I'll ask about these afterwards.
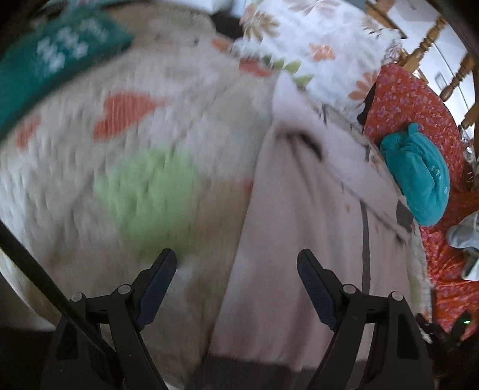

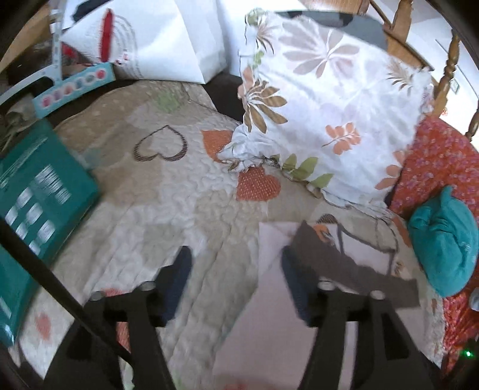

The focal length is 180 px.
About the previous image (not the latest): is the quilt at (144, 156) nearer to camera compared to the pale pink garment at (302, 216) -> yes
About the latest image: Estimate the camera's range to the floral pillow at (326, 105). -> It's about 11.4 inches away.
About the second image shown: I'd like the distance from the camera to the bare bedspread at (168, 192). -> It's roughly 10.7 inches from the lens.
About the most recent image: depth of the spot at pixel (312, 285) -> That's 2.9 inches.
